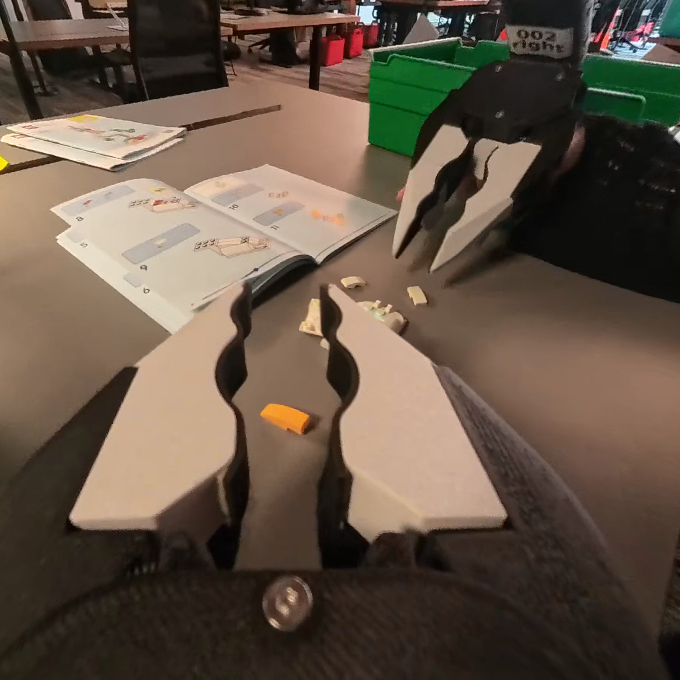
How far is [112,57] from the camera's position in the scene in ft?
5.653

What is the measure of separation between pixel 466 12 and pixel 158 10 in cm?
380.6

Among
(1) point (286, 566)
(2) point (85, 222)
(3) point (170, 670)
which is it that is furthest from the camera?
(2) point (85, 222)

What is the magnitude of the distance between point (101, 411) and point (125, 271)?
0.744 ft

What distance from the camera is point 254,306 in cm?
26.5

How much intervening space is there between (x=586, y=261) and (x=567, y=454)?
18.6 cm

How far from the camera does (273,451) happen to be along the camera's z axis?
0.190 meters

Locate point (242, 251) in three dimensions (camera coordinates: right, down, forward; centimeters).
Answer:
(-6.9, -6.2, 27.0)

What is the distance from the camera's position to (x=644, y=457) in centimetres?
21.7

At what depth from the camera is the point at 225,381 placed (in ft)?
0.302

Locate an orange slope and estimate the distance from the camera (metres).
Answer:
(284, 418), 0.196 metres

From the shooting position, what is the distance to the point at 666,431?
0.756 feet

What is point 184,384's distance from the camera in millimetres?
86

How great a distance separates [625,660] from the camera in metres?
0.055

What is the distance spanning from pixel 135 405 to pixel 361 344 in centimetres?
5.5

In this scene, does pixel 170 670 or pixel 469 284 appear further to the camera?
pixel 469 284

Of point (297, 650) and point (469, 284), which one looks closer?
point (297, 650)

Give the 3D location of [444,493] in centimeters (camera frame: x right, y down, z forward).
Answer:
(1.7, 2.5, 7.1)
